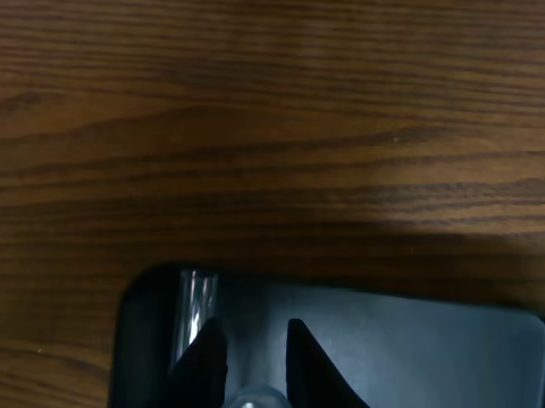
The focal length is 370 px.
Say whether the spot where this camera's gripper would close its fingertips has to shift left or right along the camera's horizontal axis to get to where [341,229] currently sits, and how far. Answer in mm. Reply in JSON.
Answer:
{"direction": "right", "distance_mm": 36}

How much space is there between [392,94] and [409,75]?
12 mm

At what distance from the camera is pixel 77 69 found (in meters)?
0.18

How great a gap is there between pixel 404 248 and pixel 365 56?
0.09m

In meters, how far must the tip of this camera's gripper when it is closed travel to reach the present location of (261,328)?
0.07

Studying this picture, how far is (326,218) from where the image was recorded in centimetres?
17.0

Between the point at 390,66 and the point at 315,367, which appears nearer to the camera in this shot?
the point at 315,367

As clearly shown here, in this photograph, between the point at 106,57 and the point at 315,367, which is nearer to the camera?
the point at 315,367

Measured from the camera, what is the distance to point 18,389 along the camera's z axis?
6.96 inches

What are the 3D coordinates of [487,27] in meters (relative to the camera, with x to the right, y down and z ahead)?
(0.097, -0.079, 0.169)

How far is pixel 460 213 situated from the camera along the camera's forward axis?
16.8cm

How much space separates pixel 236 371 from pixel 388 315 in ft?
0.24

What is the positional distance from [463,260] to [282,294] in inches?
3.25

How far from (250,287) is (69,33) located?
15.2 centimetres

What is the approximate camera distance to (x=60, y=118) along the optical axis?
0.18 metres

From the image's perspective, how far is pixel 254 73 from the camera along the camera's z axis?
0.566ft

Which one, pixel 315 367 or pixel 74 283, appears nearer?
pixel 315 367

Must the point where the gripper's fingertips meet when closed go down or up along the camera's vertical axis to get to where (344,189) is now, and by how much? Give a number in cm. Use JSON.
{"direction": "up", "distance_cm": 4.3}

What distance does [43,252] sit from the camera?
0.575 feet

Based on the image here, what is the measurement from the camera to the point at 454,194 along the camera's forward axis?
0.17 meters

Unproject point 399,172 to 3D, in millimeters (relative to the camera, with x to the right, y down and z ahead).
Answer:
(57, -14, 169)

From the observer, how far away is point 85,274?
174mm

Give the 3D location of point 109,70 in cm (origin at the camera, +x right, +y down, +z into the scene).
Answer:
(-7.9, -6.5, 17.5)

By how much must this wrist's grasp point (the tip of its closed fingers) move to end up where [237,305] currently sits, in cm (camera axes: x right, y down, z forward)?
(-1.1, 1.0, 7.0)

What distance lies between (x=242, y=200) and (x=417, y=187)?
0.261 ft
